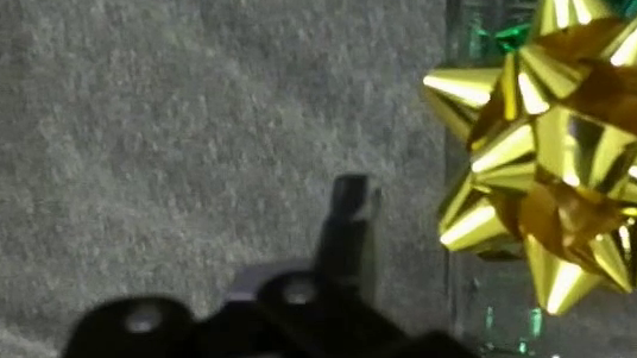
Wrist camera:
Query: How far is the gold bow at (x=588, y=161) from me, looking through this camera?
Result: 16.0 centimeters.
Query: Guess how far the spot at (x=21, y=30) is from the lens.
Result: 28.8 centimeters.
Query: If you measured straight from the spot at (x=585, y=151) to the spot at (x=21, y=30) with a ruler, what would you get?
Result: 19.6 centimeters.
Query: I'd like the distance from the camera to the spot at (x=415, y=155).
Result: 27.5 centimeters.
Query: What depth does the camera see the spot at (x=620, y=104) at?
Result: 15.7 centimeters.
